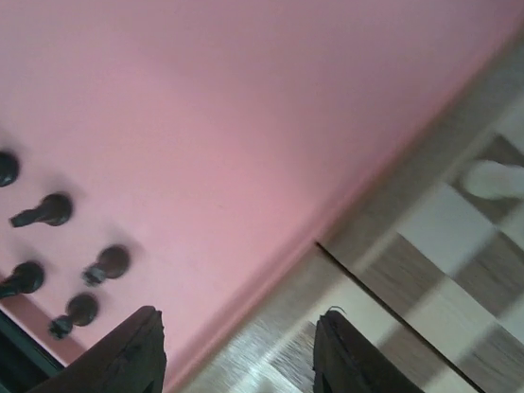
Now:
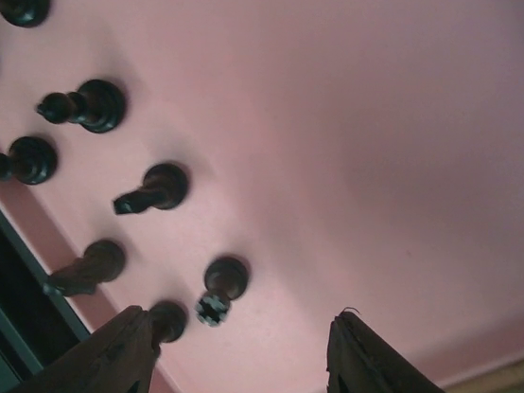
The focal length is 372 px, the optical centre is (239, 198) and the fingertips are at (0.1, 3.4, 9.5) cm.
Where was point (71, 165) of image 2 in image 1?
out of view
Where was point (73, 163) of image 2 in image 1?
out of view
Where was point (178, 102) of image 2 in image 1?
[51, 152]
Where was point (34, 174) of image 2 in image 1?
out of view
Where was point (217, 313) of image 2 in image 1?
[101, 280]
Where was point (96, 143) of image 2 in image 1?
[4, 195]
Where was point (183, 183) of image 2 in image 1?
[67, 205]
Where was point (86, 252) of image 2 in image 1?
[12, 273]
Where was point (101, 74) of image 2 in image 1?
out of view
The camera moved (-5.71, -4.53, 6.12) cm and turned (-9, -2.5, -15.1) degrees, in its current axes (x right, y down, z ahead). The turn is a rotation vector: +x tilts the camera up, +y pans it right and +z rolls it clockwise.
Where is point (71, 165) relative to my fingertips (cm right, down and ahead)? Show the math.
Same point in image 1: out of view, so can't triangulate
Estimated depth ≈ 14.8 cm
Right of the camera = (x - centre x) · depth / focal length = (71 - 239) · 14.8 / 372 = -6.7 cm
Down from the camera = (y - centre y) · depth / focal length = (165 - 198) · 14.8 / 372 = -1.3 cm
Offset = (right, down, depth) - fingertips = (-6.7, -1.3, 14.8) - (0.1, 3.4, 9.5) = (-6.8, -4.7, 5.3) cm
Would the fingertips close on that exact spot? no
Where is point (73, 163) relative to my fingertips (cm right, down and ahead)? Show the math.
Same point in image 1: out of view, so can't triangulate
Estimated depth ≈ 14.8 cm
Right of the camera = (x - centre x) · depth / focal length = (73 - 239) · 14.8 / 372 = -6.6 cm
Down from the camera = (y - centre y) · depth / focal length = (163 - 198) · 14.8 / 372 = -1.4 cm
Offset = (right, down, depth) - fingertips = (-6.6, -1.4, 14.8) - (0.1, 3.4, 9.5) = (-6.7, -4.8, 5.3) cm
Would the fingertips close on that exact spot? no
